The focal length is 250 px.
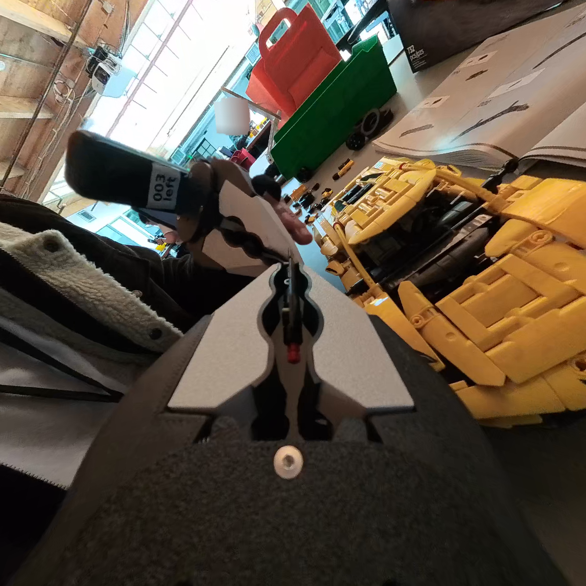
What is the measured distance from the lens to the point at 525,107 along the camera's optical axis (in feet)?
0.649

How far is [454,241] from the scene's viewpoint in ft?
0.469

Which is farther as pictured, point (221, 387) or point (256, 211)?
point (256, 211)

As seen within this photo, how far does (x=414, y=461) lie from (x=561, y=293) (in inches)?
3.98

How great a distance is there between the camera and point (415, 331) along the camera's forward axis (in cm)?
12.3

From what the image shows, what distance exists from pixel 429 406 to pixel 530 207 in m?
0.121

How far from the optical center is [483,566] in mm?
38

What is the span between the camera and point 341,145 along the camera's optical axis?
556 millimetres

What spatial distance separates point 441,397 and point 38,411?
329 millimetres

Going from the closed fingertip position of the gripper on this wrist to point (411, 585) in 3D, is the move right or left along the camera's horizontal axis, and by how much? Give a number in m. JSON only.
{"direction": "right", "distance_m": 0.018}

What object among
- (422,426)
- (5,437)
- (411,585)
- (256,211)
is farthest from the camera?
(5,437)

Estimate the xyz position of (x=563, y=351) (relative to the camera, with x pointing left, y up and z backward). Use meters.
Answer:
(-0.099, -0.022, -0.090)

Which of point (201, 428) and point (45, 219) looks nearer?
point (201, 428)

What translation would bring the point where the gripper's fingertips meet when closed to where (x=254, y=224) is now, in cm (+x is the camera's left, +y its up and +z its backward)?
(2.7, 3.3, -2.1)

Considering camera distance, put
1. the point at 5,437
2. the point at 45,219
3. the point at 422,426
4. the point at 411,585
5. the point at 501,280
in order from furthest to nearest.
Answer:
1. the point at 45,219
2. the point at 5,437
3. the point at 501,280
4. the point at 422,426
5. the point at 411,585

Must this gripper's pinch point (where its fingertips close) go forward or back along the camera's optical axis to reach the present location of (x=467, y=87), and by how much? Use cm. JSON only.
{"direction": "forward", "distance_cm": 15.8}

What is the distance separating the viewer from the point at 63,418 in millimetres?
237

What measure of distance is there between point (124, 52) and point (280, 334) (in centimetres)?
557.2

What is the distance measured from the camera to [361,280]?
0.567 feet

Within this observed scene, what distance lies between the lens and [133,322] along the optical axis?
30.7 cm

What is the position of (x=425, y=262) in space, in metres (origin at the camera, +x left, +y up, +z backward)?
(-0.081, 0.018, -0.149)

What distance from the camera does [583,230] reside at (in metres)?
0.101

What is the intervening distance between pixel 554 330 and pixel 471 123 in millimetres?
260

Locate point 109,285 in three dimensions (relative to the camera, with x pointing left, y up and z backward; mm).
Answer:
(226, 10, -302)

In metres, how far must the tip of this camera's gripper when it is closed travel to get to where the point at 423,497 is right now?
0.122

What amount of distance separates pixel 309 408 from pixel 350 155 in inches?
18.51

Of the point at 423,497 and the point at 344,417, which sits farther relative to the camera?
the point at 344,417
